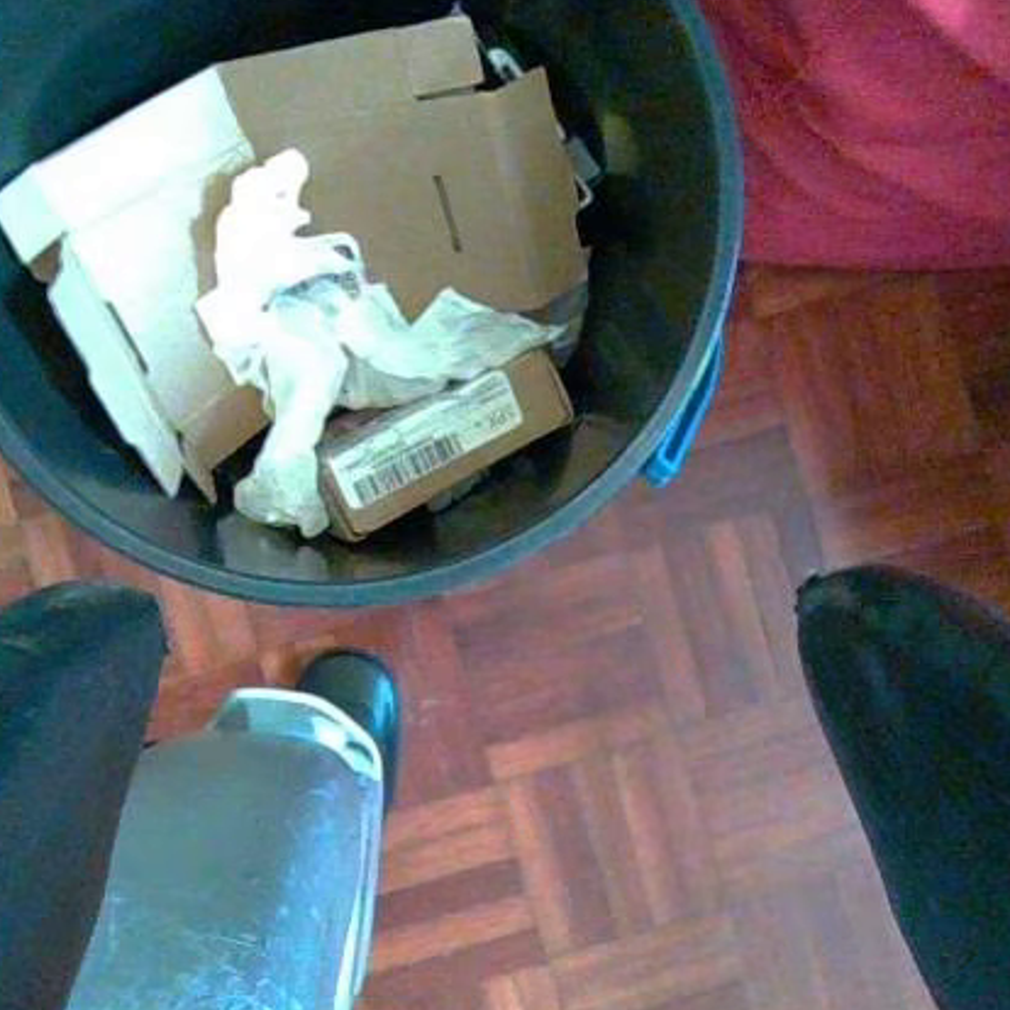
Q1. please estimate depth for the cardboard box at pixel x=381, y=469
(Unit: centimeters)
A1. 46 cm

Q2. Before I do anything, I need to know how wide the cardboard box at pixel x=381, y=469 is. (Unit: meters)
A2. 0.04 m

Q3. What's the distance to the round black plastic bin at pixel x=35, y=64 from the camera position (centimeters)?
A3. 39 cm

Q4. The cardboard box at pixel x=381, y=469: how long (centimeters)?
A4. 13 cm

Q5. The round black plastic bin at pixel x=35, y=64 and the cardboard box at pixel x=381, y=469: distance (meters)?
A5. 0.22 m

